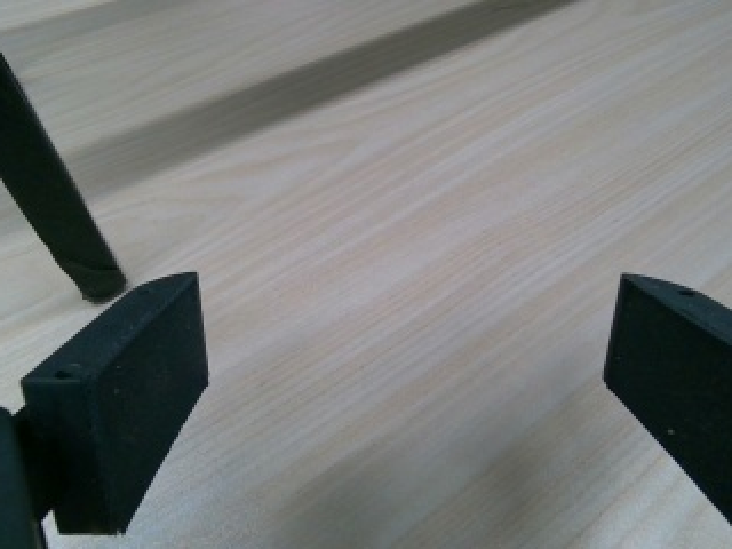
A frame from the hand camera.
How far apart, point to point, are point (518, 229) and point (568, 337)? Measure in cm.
about 4.4 centimeters
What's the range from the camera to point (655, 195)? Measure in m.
about 0.176 meters
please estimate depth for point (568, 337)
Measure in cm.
about 13.8 centimeters
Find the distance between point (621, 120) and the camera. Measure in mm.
about 211 millimeters
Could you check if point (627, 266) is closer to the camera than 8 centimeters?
no
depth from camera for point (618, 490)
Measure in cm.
about 11.2 centimeters
